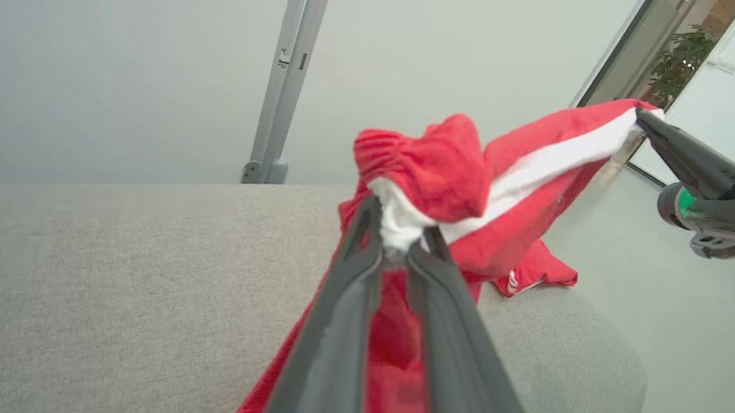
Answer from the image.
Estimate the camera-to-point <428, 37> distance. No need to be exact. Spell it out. Eight hundred thirty-seven millimetres
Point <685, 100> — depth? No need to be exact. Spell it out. Three thousand eighty-two millimetres
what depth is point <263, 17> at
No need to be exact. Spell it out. Six hundred forty-eight millimetres
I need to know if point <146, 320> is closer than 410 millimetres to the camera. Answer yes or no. Yes
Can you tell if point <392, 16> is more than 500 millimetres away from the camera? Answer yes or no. Yes
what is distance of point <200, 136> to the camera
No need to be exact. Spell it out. Seven hundred forty-one millimetres
